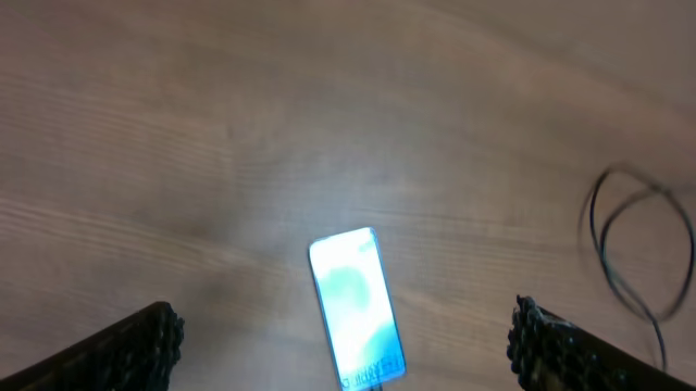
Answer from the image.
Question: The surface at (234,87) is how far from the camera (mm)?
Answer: ~388 millimetres

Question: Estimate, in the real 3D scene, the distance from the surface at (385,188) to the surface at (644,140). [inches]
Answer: ~16.9 inches

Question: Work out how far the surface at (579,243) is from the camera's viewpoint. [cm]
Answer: ~47.4 centimetres

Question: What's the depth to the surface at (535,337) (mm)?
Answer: ~85 millimetres

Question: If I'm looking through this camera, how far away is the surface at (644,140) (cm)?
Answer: ~53.3 centimetres

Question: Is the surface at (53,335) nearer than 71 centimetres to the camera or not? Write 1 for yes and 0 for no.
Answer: 1

